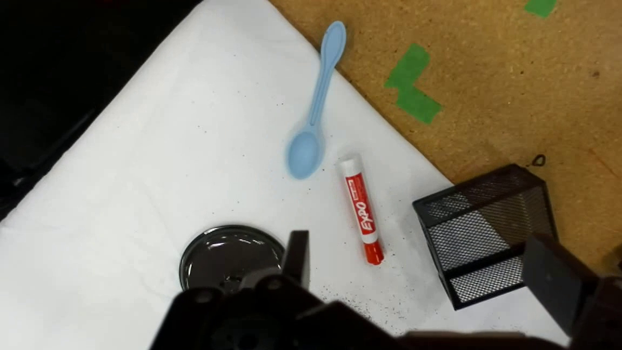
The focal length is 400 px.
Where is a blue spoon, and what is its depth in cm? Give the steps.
Location: (304, 154)
Edge pixels: (299, 179), (330, 24)
Apparent size = sqrt((330 - 299)^2 + (179 - 24)^2) = 158 px
Real size ≈ 14.6 cm
Distance from the camera = focal length * real size / apparent size = 400 * 14.6 / 158 = 37.0 cm
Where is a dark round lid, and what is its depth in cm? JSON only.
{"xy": [229, 254], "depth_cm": 41.8}
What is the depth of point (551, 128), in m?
0.39
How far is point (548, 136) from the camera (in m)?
0.40
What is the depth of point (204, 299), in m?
0.10
